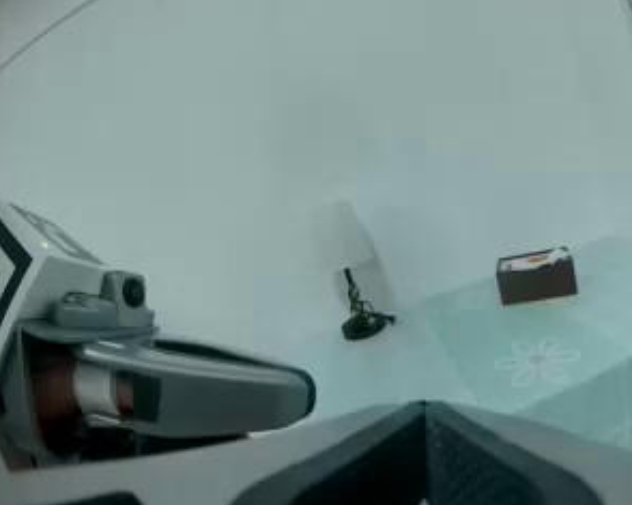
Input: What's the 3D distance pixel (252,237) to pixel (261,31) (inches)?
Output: 25.1 in
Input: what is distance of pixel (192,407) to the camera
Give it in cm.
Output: 13.3 cm
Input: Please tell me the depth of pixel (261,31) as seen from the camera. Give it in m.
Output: 0.928 m
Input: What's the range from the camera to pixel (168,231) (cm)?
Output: 104.6 cm
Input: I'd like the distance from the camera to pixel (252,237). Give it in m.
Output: 1.016 m
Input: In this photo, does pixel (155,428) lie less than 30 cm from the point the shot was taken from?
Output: yes
